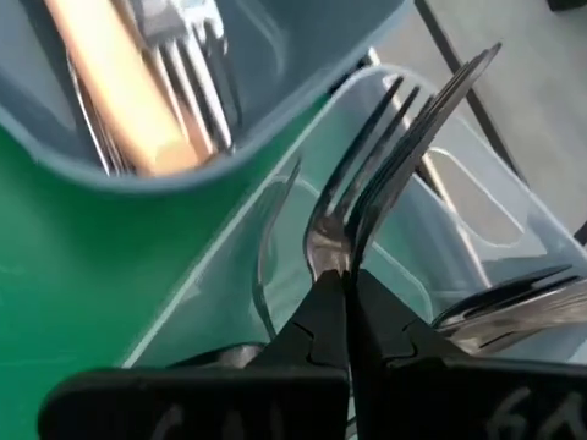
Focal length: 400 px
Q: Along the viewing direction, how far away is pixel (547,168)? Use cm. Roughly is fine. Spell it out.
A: one hundred seventy-one centimetres
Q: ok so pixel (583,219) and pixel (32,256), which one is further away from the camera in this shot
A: pixel (583,219)
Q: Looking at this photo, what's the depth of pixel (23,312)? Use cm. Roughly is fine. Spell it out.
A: fourteen centimetres
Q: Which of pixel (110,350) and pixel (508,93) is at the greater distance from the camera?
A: pixel (508,93)
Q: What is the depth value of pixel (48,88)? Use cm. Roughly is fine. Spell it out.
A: fifteen centimetres
